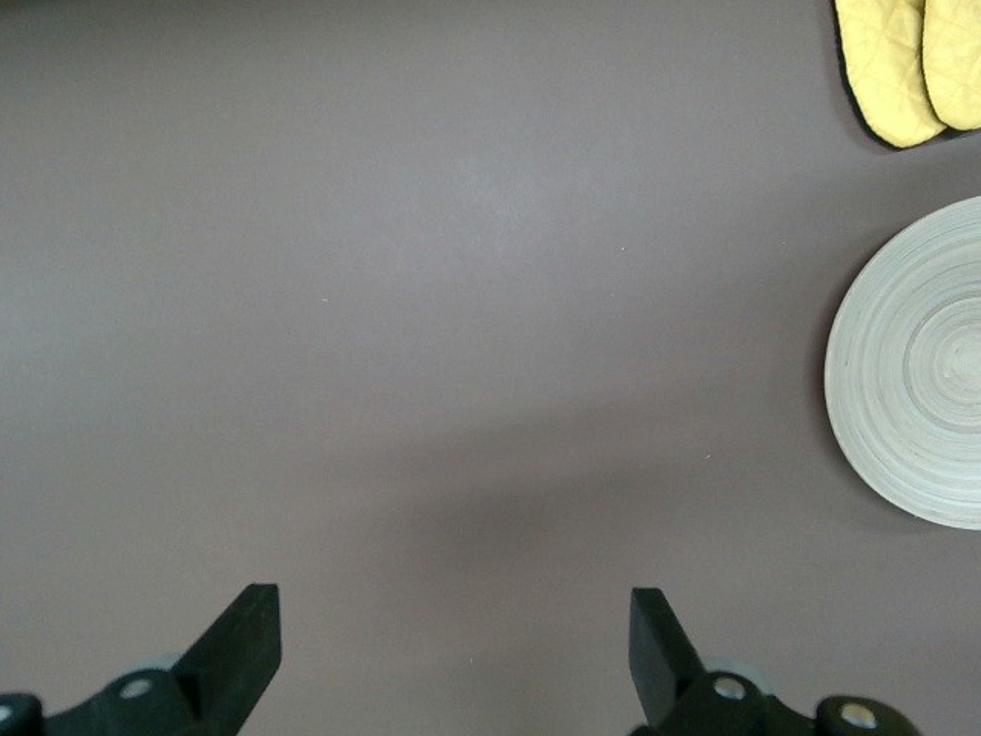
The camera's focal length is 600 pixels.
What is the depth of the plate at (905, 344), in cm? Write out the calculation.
Actual span: about 25.3 cm
Edge pixels: (902, 232), (902, 506)
Span in the image = 506 - 232 = 274 px
Depth = focal length * actual span / span in the image = 600 * 25.3 / 274 = 55.4 cm
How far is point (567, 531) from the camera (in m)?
0.58
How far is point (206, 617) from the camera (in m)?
0.60
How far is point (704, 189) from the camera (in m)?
0.53
